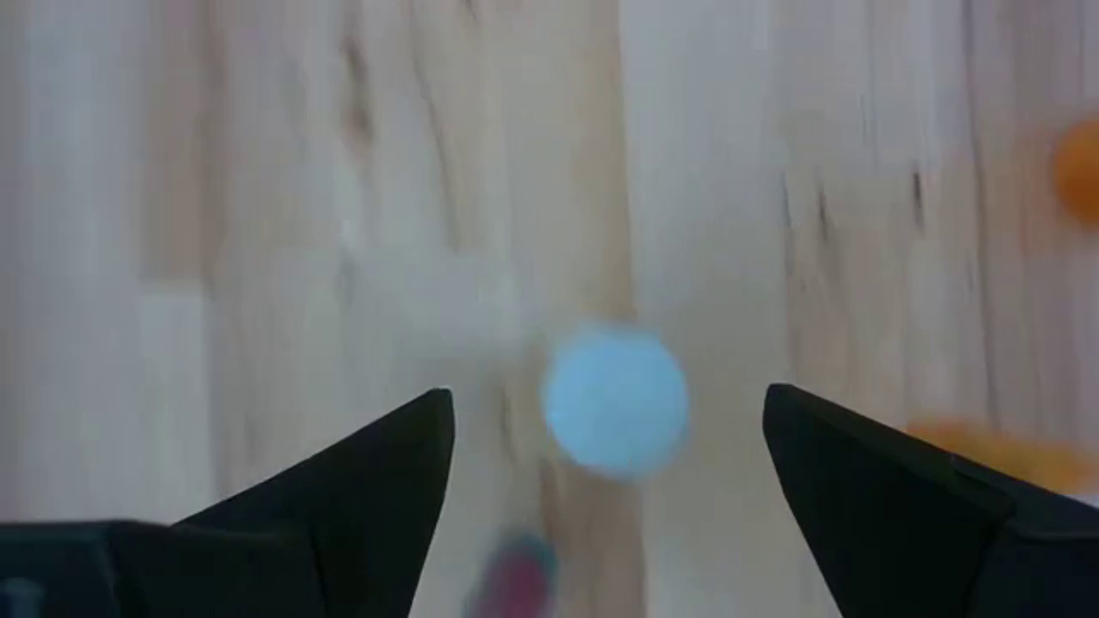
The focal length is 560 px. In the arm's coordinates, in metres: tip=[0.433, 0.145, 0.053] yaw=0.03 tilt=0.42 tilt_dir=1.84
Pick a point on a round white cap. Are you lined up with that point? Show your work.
Round white cap: at (613, 400)
Spot straight below the gripper: (605, 411)
Offset right in the image ≈ 0.002 m
Offset up in the image ≈ 0.003 m
Image right, in the arm's axes = (cos(yaw), sin(yaw)) = (cos(0.03), sin(0.03)) = (1.000, 0.030)
Image up, in the arm's axes = (-sin(yaw), cos(yaw)) = (-0.030, 1.000)
Move = offset right * image right + offset up * image up = 0.002 * (1.000, 0.030) + 0.003 * (-0.030, 1.000) = (0.002, 0.003) m
New position = tip + move = (0.433, 0.145) + (0.002, 0.003) = (0.435, 0.148) m
Distance to move = sqrt(0.002^2 + 0.003^2) = 0.004 m
Lined up (within 0.02 m)? 0.004 < 0.02, so yes
